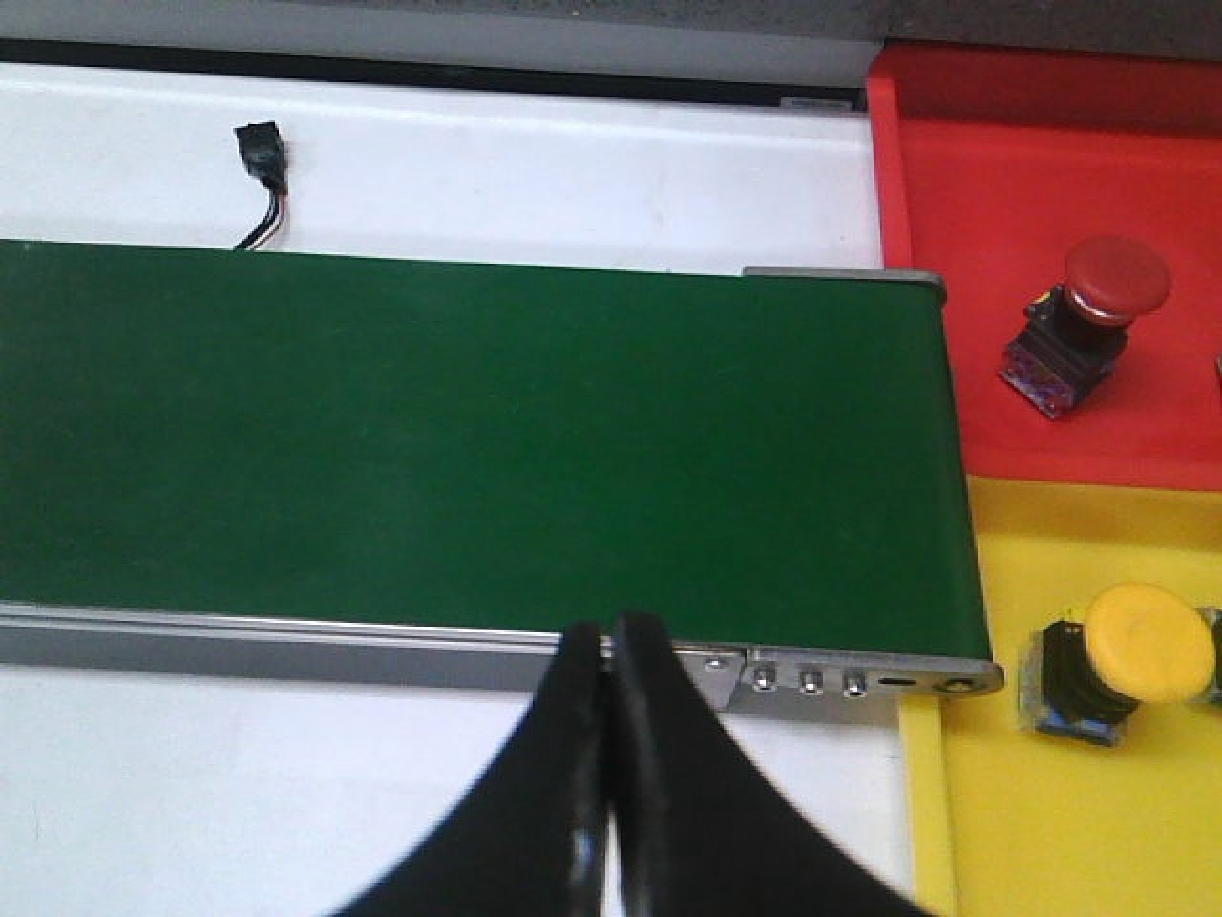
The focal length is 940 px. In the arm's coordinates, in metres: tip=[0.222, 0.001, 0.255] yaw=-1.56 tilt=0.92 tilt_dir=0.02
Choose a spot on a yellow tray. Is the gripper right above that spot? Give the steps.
Yellow tray: pixel (1028, 822)
Where the gripper would land: (639, 913)
Error right in the image ≈ 0.137 m
Error up in the image ≈ 0.028 m
Image right, in the arm's axes = (cos(yaw), sin(yaw)) = (cos(-1.56), sin(-1.56)) = (0.011, -1.000)
Image up, in the arm's axes = (-sin(yaw), cos(yaw)) = (1.000, 0.011)
Move = error right × image right + error up × image up = 0.137 × (0.011, -1.000) + 0.028 × (1.000, 0.011) = (0.030, -0.137) m
Target = tip + move = (0.222, 0.001) + (0.030, -0.137) = (0.252, -0.136) m
Length of the move = √(0.030² + (-0.137)²) = 0.140 m
Lined up (within 0.02 m)? 0.140 ≥ 0.02, so no
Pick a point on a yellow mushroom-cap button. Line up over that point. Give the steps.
Yellow mushroom-cap button: pixel (1152, 650)
Where the gripper would land: (639, 913)
Error right in the image ≈ 0.158 m
Error up in the image ≈ 0.062 m
Image right, in the arm's axes = (cos(yaw), sin(yaw)) = (cos(-1.56), sin(-1.56)) = (0.011, -1.000)
Image up, in the arm's axes = (-sin(yaw), cos(yaw)) = (1.000, 0.011)
Move = error right × image right + error up × image up = 0.158 × (0.011, -1.000) + 0.062 × (1.000, 0.011) = (0.064, -0.157) m
Target = tip + move = (0.222, 0.001) + (0.064, -0.157) = (0.286, -0.156) m
Length of the move = √(0.064² + (-0.157)²) = 0.170 m
Lined up before moving (within 0.02 m)? 0.170 ≥ 0.02, so no
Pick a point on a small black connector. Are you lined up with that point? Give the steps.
Small black connector: pixel (260, 148)
Where the gripper would land: (639, 913)
Error right in the image ≈ -0.180 m
Error up in the image ≈ 0.346 m
Image right, in the arm's axes = (cos(yaw), sin(yaw)) = (cos(-1.56), sin(-1.56)) = (0.011, -1.000)
Image up, in the arm's axes = (-sin(yaw), cos(yaw)) = (1.000, 0.011)
Move = error right × image right + error up × image up = -0.180 × (0.011, -1.000) + 0.346 × (1.000, 0.011) = (0.344, 0.184) m
Target = tip + move = (0.222, 0.001) + (0.344, 0.184) = (0.566, 0.185) m
Length of the move = √(0.344² + 0.184²) = 0.390 m
Lined up (within 0.02 m)? 0.390 ≥ 0.02, so no
